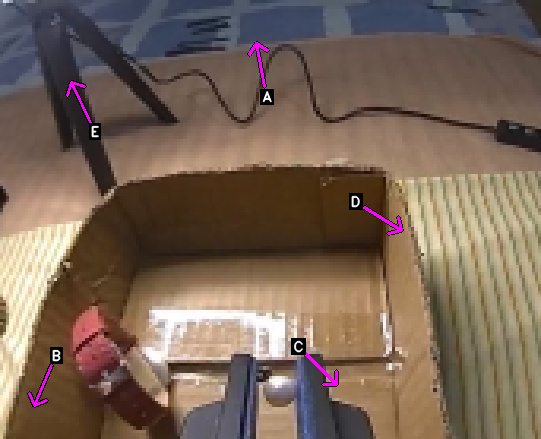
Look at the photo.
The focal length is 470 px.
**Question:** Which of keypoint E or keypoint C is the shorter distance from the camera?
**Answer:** Keypoint C is nearer.

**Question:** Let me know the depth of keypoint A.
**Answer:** Close to 54.7 cm.

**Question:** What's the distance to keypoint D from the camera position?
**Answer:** Roughly 22.8 cm.

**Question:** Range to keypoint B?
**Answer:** The camera is 18.9 cm from keypoint B.

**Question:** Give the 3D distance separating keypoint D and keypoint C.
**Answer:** Close to 8.4 cm.

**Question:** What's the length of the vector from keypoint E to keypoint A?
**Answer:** It's about 28.1 cm.

